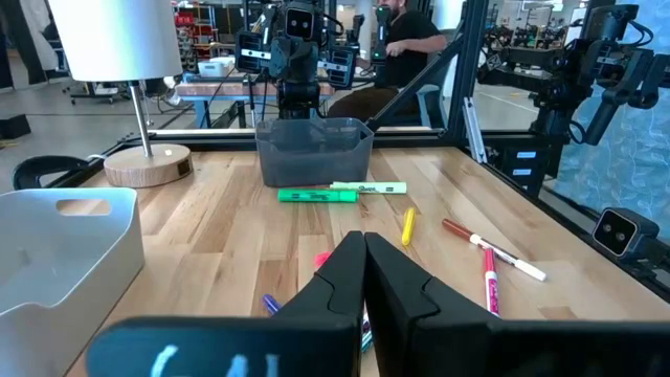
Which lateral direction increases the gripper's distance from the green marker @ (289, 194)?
right

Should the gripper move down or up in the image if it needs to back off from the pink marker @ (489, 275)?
up

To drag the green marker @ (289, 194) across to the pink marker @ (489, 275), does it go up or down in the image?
down

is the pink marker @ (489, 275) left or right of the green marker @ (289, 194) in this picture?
right

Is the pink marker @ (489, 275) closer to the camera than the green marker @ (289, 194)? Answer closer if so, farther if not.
closer

